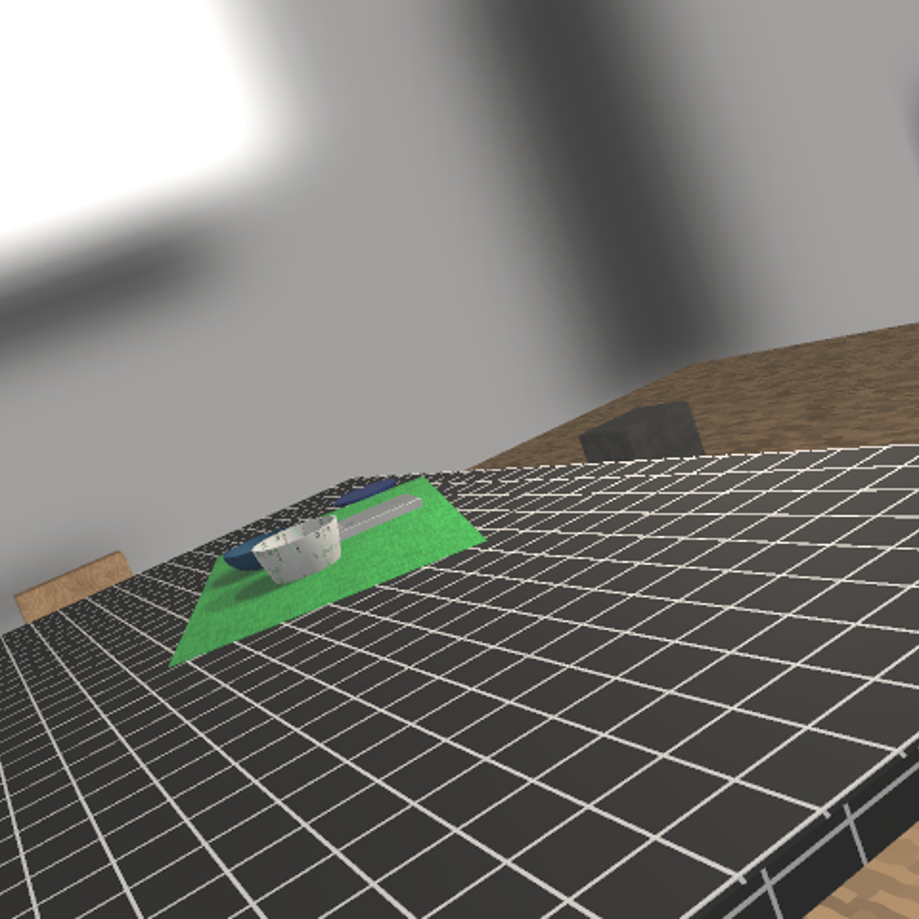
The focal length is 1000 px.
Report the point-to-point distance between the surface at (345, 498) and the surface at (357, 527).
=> About 0.298m.
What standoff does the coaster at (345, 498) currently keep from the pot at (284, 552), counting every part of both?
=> About 0.299m.
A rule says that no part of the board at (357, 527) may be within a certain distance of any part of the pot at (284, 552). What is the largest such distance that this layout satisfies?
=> About 0.041m.
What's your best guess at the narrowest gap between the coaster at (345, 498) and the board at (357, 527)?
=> About 0.160m.
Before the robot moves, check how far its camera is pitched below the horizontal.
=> About 8 degrees.
